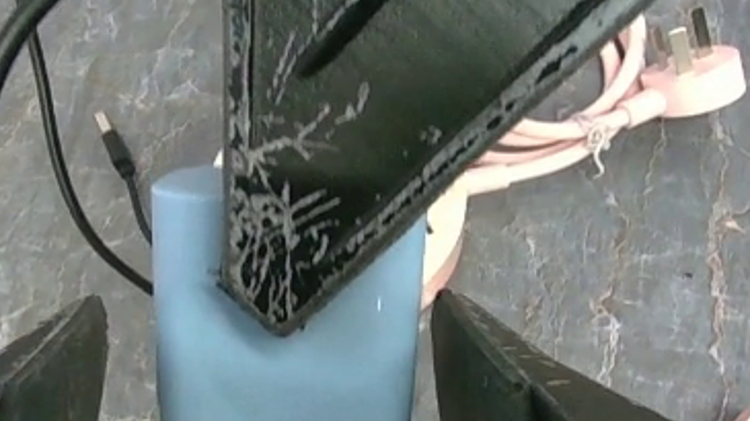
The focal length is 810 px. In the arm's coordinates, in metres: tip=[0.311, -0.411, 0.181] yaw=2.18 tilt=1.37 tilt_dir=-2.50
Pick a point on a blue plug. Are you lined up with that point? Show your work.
Blue plug: pixel (319, 397)
Where the gripper would land if lowered vertically: (269, 316)
Error right in the picture ≈ 0.011 m
Error up in the picture ≈ -0.021 m
Picture right, in the arm's axes = (cos(yaw), sin(yaw)) = (cos(2.18), sin(2.18)) = (-0.572, 0.820)
Picture up, in the arm's axes = (-sin(yaw), cos(yaw)) = (-0.820, -0.572)
Move = error right × picture right + error up × picture up = 0.011 × (-0.572, 0.820) + (-0.021) × (-0.820, -0.572) = (0.011, 0.021) m
Target = tip + move = (0.311, -0.411) + (0.011, 0.021) = (0.322, -0.390) m
Length of the move = √(0.011² + 0.021²) = 0.024 m
Lined up (within 0.02 m)? 0.024 ≥ 0.02, so no
